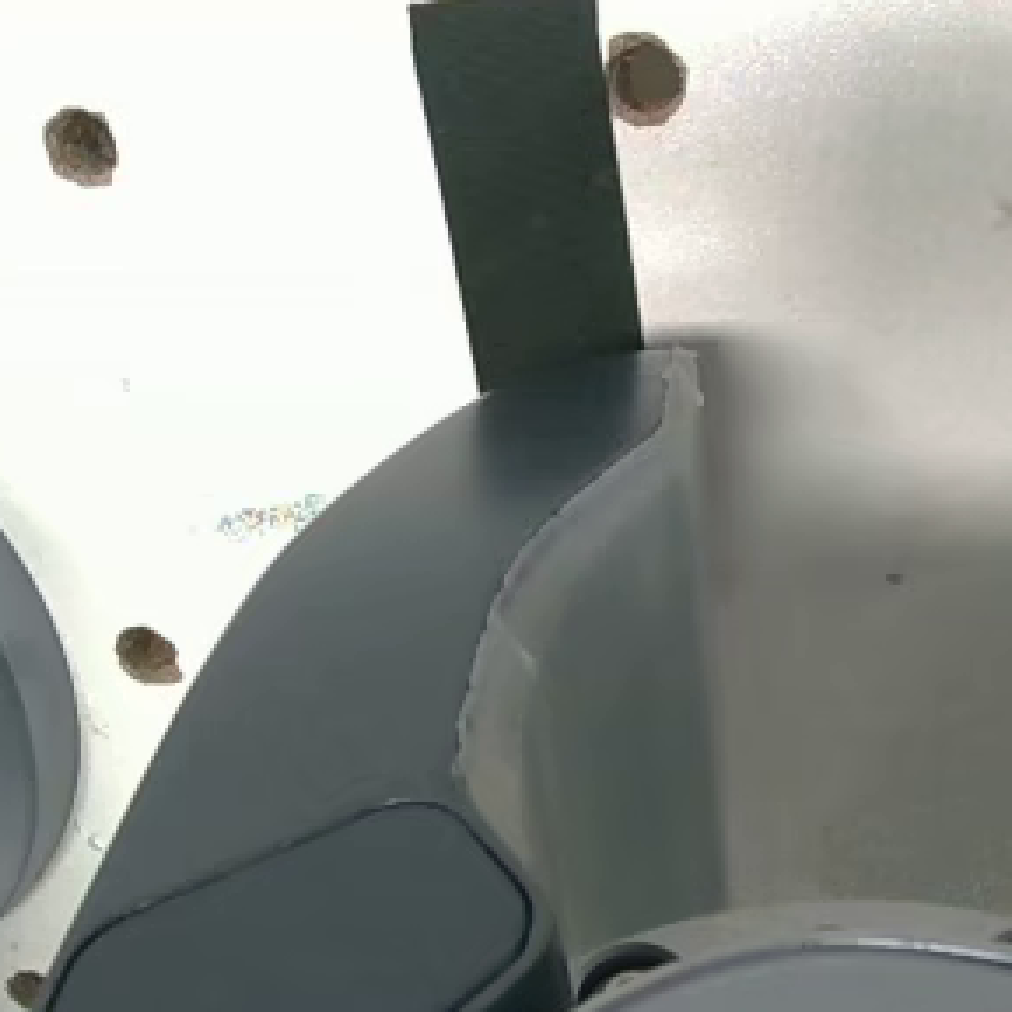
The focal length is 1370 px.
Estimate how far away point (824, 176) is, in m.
0.144
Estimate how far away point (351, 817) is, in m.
0.076
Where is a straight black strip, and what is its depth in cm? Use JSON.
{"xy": [520, 176], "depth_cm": 14.8}
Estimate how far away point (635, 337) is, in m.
0.154
